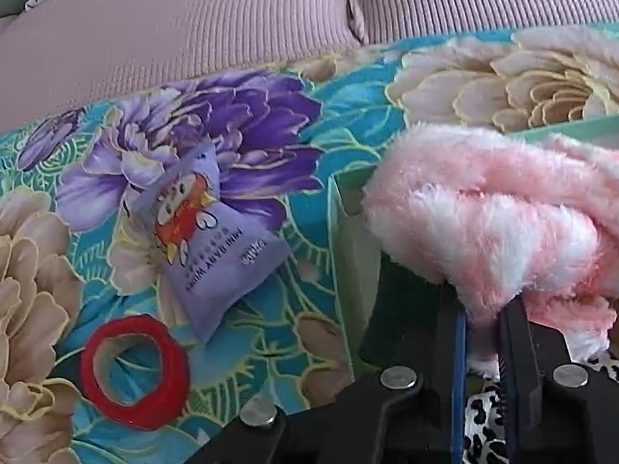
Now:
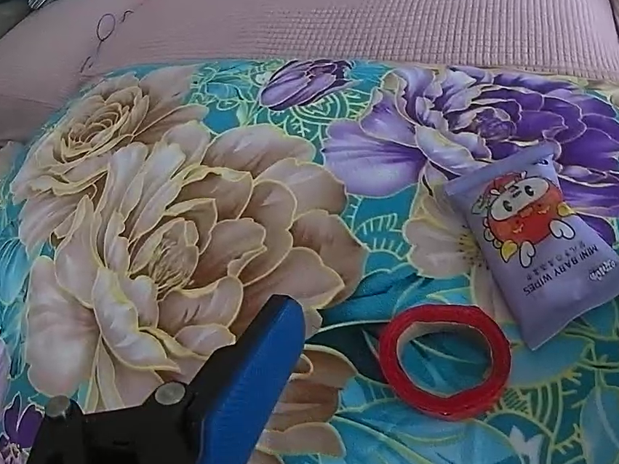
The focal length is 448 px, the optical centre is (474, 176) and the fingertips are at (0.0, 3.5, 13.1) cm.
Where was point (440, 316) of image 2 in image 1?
[121, 329]
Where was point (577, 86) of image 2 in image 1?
[273, 70]
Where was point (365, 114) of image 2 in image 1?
[87, 154]
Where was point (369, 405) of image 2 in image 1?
[92, 425]
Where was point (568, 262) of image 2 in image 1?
[217, 252]
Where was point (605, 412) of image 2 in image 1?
[282, 404]
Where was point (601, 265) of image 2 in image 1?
[250, 248]
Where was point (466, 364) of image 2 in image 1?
[154, 372]
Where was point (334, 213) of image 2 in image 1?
[61, 254]
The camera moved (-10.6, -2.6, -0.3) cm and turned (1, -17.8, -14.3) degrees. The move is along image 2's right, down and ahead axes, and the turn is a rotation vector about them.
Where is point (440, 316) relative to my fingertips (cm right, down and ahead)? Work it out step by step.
Match in image 1: (121, 329)
Lens distortion: too large to triangulate
Estimated depth: about 19.5 cm
Right of the camera: about -1.5 cm
Down from the camera: about 6.3 cm
From the fingertips = (right, down, depth) - fingertips = (-1.5, 6.3, 19.5) - (0.0, 3.5, 13.1) = (-1.5, 2.8, 6.4) cm
Would the fingertips close on that exact spot? no
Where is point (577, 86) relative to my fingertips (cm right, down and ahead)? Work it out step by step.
Match in image 1: (273, 70)
Lens distortion: too large to triangulate
Estimated depth: about 33.2 cm
Right of the camera: about 7.9 cm
Down from the camera: about -6.9 cm
From the fingertips = (right, down, depth) - fingertips = (7.9, -6.9, 33.2) - (0.0, 3.5, 13.1) = (7.9, -10.4, 20.1) cm
Would the fingertips close on that exact spot? no
